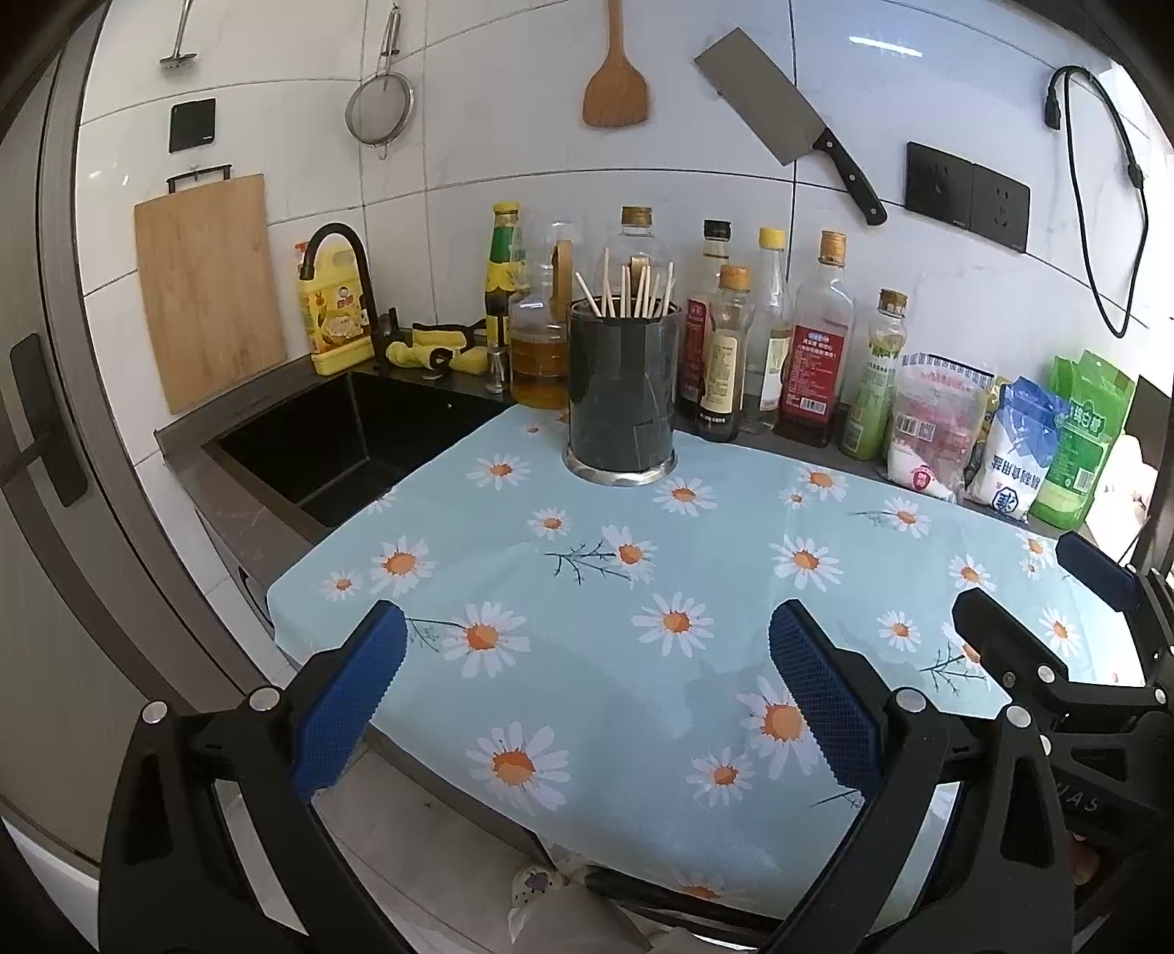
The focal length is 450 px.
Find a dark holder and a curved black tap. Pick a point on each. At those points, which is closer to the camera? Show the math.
Dark holder: pixel (622, 396), depth ≈ 39.2 cm
Curved black tap: pixel (363, 277), depth ≈ 64.4 cm
Compare the depths: 39.2 < 64.4
Closer to the camera: dark holder
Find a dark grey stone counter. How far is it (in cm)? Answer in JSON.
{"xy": [220, 506], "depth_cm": 40.1}
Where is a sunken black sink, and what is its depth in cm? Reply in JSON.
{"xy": [315, 448], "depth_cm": 72.0}
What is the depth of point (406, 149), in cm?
60.9
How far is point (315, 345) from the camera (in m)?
0.70
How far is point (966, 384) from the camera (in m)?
0.35
